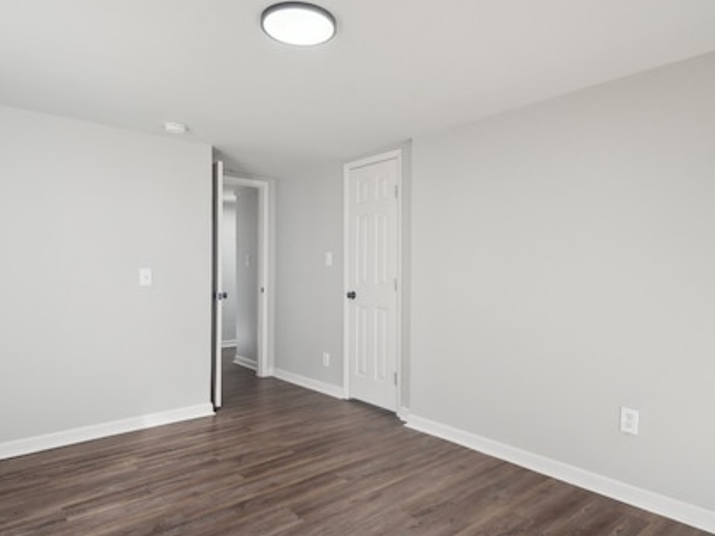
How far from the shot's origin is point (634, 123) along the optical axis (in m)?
2.38

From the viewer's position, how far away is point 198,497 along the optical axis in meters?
2.46

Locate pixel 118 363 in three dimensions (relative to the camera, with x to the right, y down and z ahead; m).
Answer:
(-1.80, 0.72, 3.43)

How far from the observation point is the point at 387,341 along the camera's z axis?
391 centimetres

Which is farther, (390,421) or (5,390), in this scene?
(390,421)

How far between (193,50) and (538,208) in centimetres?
214

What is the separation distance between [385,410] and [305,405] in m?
0.74

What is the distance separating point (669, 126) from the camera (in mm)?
2264

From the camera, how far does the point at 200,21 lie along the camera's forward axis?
1.91 m

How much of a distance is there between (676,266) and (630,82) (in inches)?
40.0

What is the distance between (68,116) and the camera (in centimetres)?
316

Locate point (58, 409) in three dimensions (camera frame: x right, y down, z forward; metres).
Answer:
(-2.08, 0.98, 3.17)

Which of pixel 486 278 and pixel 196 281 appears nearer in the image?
pixel 486 278

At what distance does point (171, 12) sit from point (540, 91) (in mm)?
1993

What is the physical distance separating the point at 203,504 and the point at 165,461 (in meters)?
0.67

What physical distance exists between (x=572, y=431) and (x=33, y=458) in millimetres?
3400

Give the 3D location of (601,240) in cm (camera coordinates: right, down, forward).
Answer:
(139, -16, 251)

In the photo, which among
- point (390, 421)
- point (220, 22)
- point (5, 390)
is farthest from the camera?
point (390, 421)

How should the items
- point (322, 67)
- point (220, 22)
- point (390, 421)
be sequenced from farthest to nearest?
point (390, 421)
point (322, 67)
point (220, 22)

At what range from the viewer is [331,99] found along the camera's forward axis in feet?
9.10

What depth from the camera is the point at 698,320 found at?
216cm

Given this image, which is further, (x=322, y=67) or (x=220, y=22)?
(x=322, y=67)

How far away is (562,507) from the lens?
2336mm
